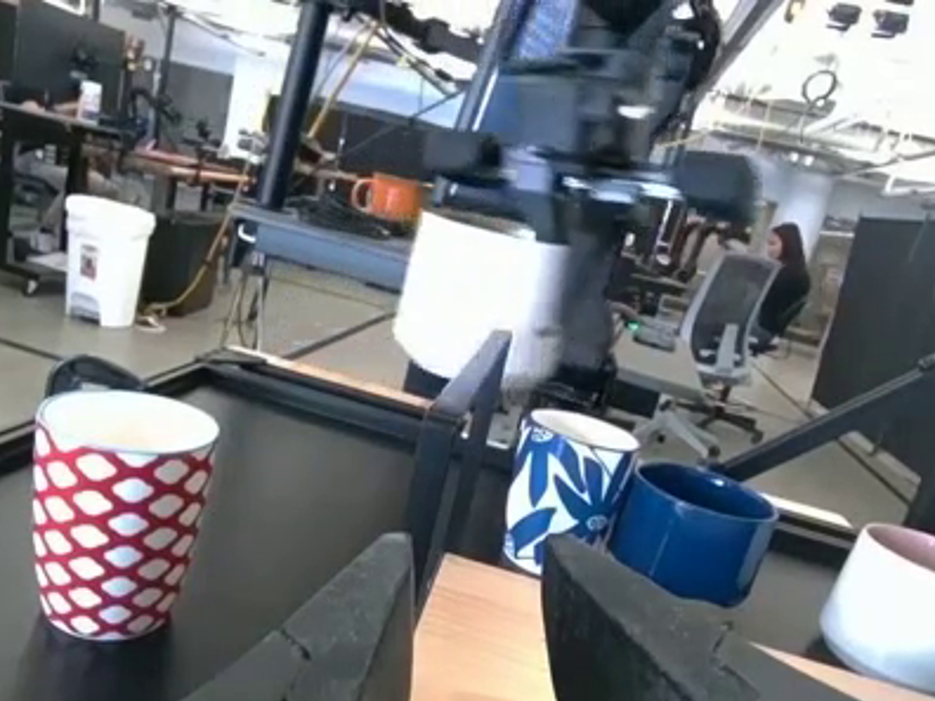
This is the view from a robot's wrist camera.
Estimate the distance from the fingertips to the patterned mug located at [579, 451].
A: 23.5 cm
B: 43.1 cm
B
